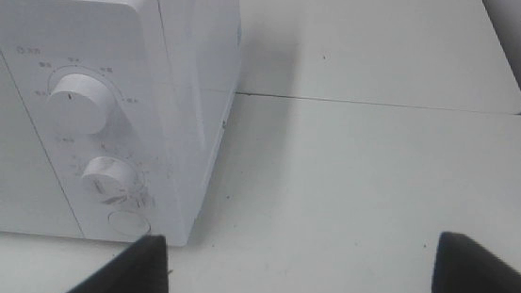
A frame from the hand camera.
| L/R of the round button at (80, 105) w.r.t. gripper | left |
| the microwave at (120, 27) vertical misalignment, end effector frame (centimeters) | 3.7 up |
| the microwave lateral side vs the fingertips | left |
